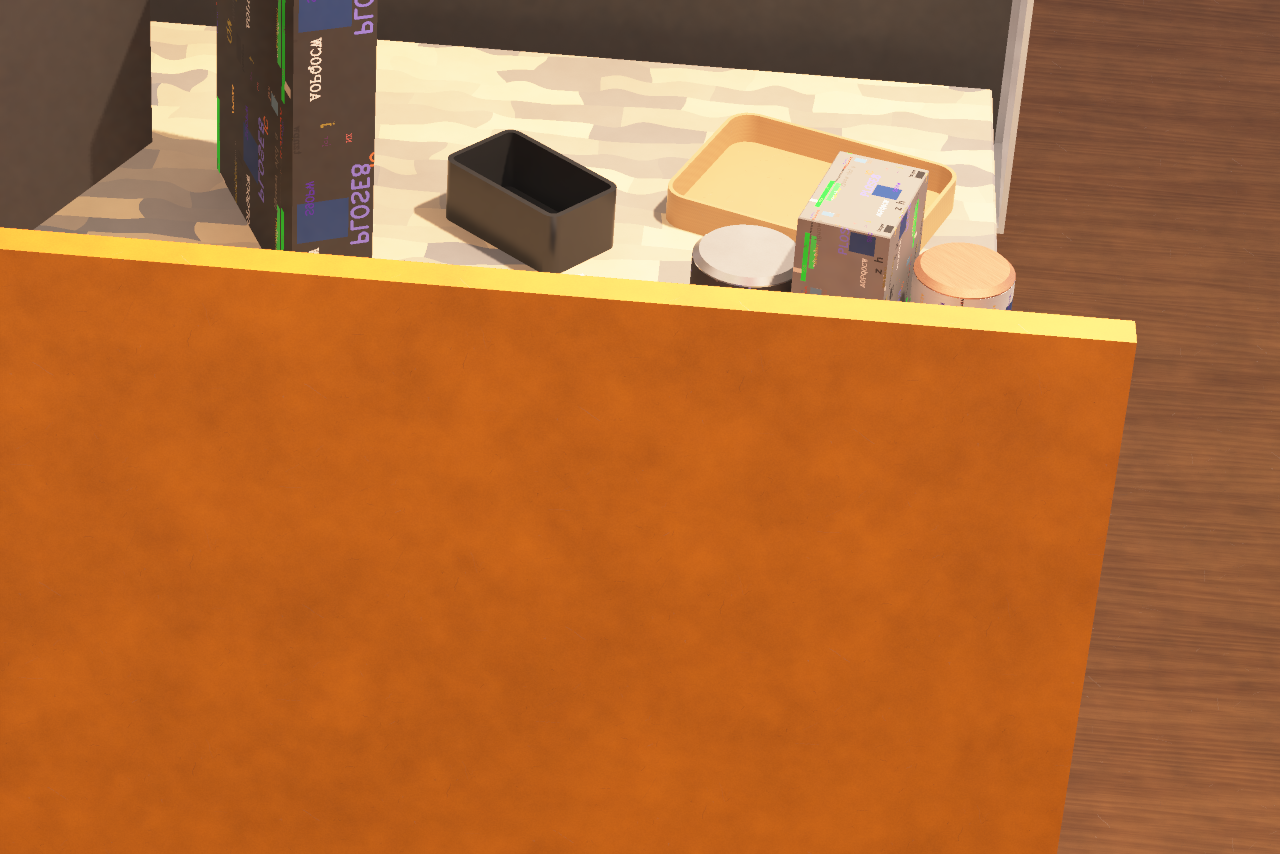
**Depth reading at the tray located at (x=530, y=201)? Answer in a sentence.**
The distance between the lens and the tray located at (x=530, y=201) is 9 ft.

